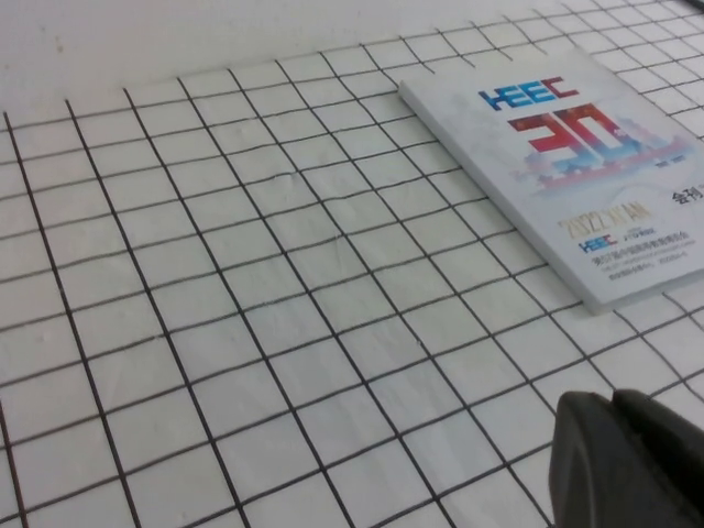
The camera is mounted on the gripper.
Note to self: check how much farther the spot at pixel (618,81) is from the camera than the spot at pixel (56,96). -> 11.1 centimetres
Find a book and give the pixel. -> (591,177)
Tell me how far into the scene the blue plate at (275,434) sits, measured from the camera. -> I don't see any blue plate in this image.
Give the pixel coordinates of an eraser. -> I don't see the eraser anywhere in the frame.
